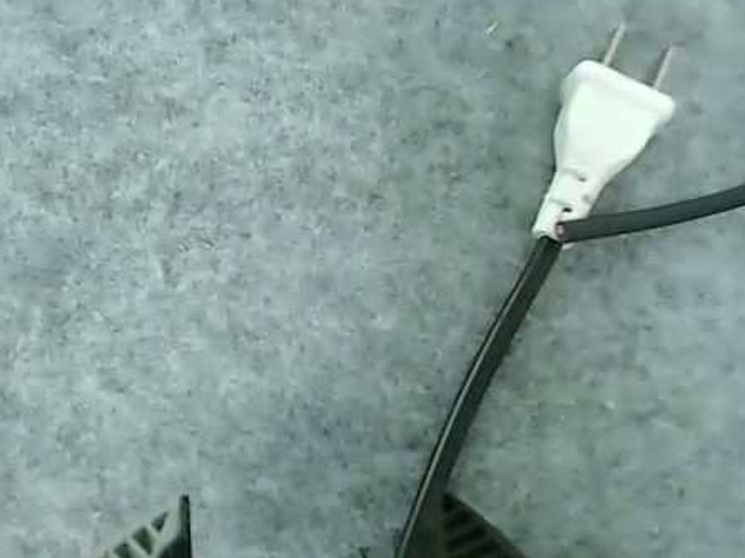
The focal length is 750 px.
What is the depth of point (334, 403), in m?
0.17
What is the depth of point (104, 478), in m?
0.17
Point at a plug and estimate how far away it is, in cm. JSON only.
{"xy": [610, 117], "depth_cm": 16.7}
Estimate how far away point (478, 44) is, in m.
0.18
